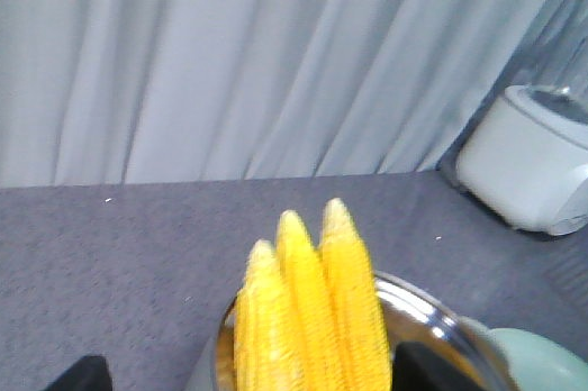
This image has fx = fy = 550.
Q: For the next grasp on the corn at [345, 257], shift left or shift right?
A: right
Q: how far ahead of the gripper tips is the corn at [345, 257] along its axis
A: 29.1 centimetres
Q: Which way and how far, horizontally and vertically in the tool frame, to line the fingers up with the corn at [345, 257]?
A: right: 8.0 centimetres, then down: 9.4 centimetres
